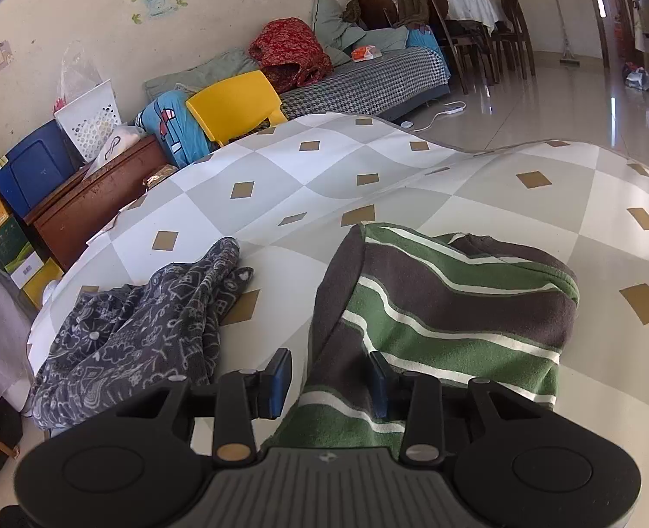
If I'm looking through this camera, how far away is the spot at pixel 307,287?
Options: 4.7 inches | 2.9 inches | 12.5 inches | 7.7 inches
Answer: 12.5 inches
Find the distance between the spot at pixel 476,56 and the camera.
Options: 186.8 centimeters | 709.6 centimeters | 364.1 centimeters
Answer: 186.8 centimeters
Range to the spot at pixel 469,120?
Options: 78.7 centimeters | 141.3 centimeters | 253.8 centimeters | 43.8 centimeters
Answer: 141.3 centimeters
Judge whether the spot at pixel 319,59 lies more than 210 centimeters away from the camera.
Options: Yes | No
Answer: No
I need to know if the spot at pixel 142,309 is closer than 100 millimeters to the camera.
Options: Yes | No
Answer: No
